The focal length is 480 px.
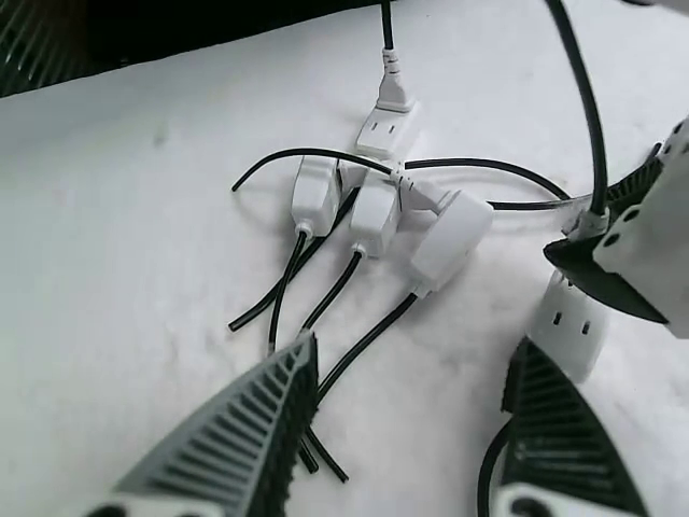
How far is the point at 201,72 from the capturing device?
1.360ft

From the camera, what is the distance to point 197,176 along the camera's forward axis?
1.123ft

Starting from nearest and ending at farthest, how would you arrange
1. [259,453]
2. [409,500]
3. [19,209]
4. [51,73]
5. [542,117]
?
[259,453] < [409,500] < [542,117] < [19,209] < [51,73]

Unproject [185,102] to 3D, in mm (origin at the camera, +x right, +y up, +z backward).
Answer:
(-130, 126, -395)

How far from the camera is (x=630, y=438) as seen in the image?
0.20 meters

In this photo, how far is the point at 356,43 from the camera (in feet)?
1.30

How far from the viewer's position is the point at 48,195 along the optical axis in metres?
0.36

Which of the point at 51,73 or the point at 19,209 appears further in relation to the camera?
the point at 51,73

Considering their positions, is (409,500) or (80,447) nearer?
(409,500)

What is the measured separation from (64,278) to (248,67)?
22.0cm

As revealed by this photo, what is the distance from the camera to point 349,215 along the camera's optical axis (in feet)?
0.97

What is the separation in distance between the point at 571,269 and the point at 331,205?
0.14m

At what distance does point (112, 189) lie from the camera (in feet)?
1.15

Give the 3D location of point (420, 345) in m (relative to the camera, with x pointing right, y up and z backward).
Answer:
(0.037, -0.043, -0.240)

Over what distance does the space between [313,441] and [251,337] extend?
6.7cm

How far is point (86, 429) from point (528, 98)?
32.6cm

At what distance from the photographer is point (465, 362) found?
0.23 m

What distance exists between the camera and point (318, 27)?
1.377ft

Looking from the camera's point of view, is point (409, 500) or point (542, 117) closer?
point (409, 500)

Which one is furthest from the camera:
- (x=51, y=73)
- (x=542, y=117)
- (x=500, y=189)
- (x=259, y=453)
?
(x=51, y=73)

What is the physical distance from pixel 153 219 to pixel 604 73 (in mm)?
315

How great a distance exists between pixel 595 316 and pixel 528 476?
0.16m

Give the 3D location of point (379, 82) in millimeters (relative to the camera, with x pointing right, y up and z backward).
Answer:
(25, 131, -363)
